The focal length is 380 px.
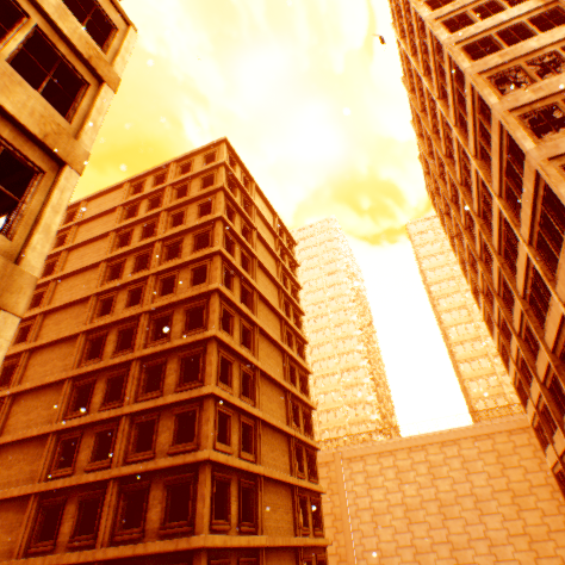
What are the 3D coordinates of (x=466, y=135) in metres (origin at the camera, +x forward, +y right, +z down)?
(20.12, 10.17, -8.19)

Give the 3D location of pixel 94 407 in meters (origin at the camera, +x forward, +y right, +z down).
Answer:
(22.53, -10.56, 6.87)

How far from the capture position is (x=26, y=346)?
27493 mm

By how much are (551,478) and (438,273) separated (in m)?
36.0

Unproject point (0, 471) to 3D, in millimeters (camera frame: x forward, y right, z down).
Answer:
(23049, -15899, 10501)

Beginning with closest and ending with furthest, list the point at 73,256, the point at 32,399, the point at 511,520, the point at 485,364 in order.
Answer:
the point at 32,399 < the point at 73,256 < the point at 511,520 < the point at 485,364

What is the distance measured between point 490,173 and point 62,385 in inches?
1076

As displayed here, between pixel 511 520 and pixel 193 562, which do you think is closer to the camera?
pixel 193 562

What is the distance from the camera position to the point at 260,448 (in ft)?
73.7

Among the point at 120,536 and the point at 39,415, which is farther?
the point at 39,415

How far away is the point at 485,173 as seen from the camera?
18.8 metres

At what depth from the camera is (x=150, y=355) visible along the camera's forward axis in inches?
885

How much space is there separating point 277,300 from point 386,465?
1241 inches

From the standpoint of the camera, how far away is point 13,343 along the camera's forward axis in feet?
94.6

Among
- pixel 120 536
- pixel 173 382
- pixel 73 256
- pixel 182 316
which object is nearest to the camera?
pixel 120 536

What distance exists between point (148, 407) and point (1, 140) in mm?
17001

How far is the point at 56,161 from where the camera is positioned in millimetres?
6760

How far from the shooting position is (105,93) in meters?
8.41

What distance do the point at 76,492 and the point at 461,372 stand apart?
5620cm

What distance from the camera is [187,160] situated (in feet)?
106

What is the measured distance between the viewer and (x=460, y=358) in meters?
61.9

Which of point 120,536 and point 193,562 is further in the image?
point 120,536

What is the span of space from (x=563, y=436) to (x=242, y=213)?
2461cm
